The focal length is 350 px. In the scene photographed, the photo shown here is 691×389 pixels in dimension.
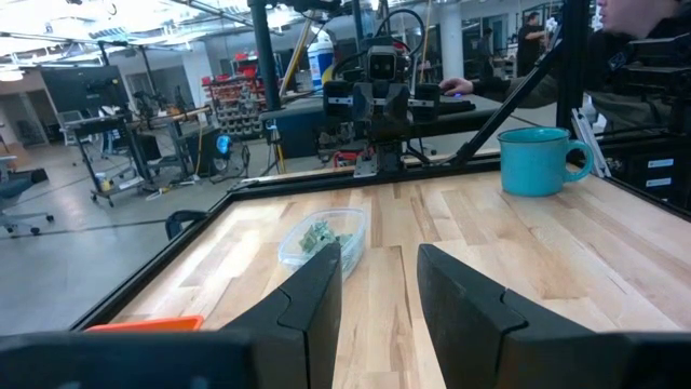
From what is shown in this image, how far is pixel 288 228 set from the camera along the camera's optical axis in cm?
46.2

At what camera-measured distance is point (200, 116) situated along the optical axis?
11.241ft

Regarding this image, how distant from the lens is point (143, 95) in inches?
134.48

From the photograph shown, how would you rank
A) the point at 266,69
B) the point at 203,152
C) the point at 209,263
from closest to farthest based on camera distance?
the point at 209,263 → the point at 266,69 → the point at 203,152

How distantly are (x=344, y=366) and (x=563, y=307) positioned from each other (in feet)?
0.583

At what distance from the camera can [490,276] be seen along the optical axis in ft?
1.051

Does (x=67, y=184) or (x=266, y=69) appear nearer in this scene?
(x=266, y=69)

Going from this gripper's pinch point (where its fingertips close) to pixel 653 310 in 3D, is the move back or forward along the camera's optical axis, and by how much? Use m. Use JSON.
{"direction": "forward", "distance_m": 0.150}

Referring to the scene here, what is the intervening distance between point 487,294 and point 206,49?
13.319 feet

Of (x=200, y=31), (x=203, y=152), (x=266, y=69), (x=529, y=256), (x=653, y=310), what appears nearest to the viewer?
(x=653, y=310)

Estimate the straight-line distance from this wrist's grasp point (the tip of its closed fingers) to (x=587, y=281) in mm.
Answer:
273

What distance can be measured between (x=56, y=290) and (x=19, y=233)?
1232mm

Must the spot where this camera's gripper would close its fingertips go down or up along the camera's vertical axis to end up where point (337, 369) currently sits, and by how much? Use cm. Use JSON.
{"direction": "down", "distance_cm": 10.8}

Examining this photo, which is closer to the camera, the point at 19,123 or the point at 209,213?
the point at 209,213

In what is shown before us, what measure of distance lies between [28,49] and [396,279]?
464.3 cm

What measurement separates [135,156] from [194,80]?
988 mm

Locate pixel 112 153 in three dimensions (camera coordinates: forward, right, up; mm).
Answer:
(3269, -2224, 413)

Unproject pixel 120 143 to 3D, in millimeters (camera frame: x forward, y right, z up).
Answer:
(3225, -2123, 507)

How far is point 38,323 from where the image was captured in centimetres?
165.9

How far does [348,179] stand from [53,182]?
4.202 meters

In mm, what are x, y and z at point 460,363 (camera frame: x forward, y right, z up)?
(75, 24, -36)

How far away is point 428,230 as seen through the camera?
1.327 feet

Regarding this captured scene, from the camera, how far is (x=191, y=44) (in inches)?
138.40

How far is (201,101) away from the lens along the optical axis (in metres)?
3.632

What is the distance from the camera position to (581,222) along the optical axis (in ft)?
1.222

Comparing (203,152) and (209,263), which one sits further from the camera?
(203,152)

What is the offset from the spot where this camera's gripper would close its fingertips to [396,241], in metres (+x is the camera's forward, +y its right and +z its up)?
(0.287, 0.044, -0.030)
